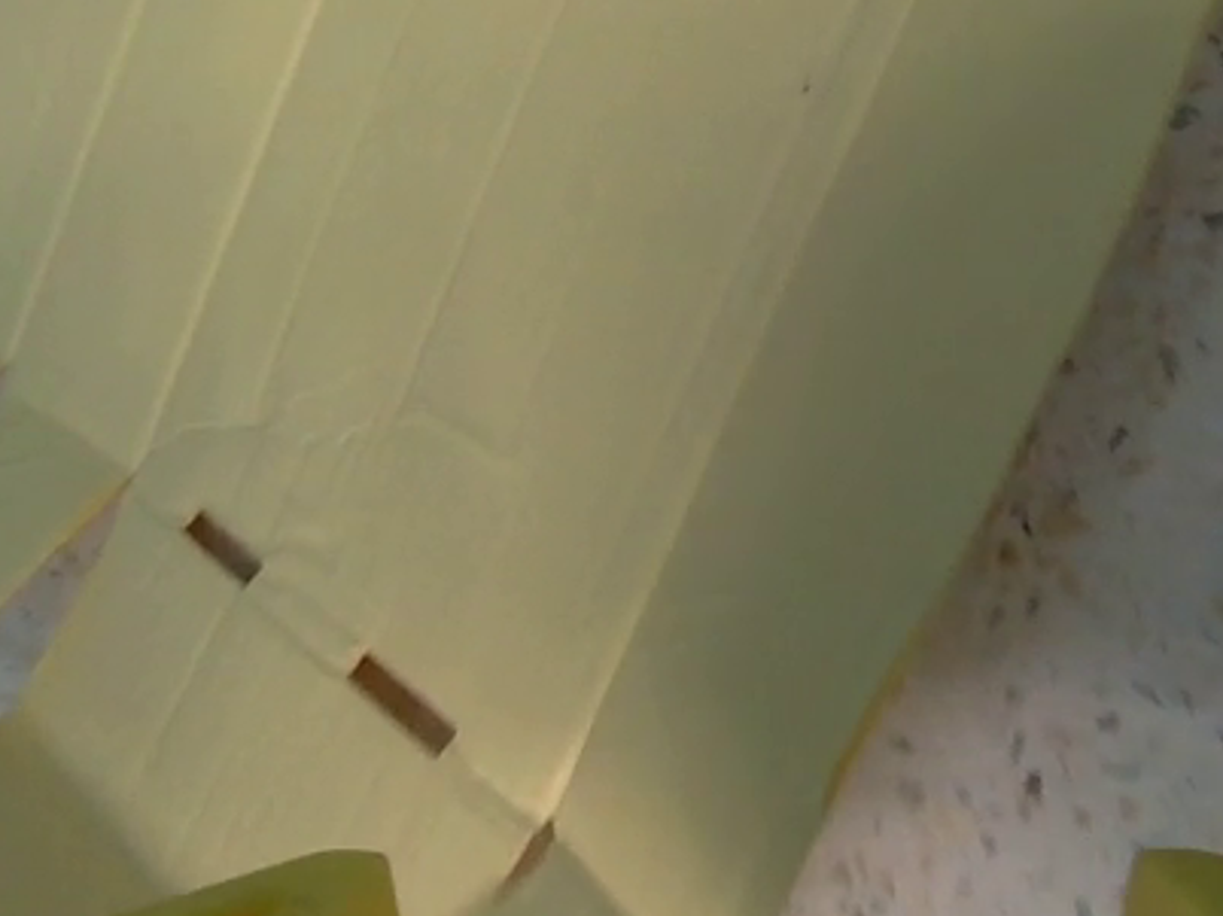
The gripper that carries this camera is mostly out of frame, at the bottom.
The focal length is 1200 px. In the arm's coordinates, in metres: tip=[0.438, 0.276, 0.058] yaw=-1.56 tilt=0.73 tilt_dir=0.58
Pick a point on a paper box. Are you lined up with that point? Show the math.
Paper box: pixel (530, 181)
Going straight down, the gripper lands at: (930, 828)
Error right in the picture ≈ -0.053 m
Error up in the picture ≈ 0.084 m
Picture right, in the arm's axes = (cos(yaw), sin(yaw)) = (cos(-1.56), sin(-1.56)) = (0.011, -1.000)
Picture up, in the arm's axes = (-sin(yaw), cos(yaw)) = (1.000, 0.011)
Move = error right · picture right + error up · picture up = -0.053 · (0.011, -1.000) + 0.084 · (1.000, 0.011) = (0.083, 0.054) m
Goal = tip + move = (0.438, 0.276) + (0.083, 0.054) = (0.521, 0.330) m
Distance to move = √(0.083² + 0.054²) = 0.099 m
Lined up (within 0.02 m)? 0.099 ≥ 0.02, so no
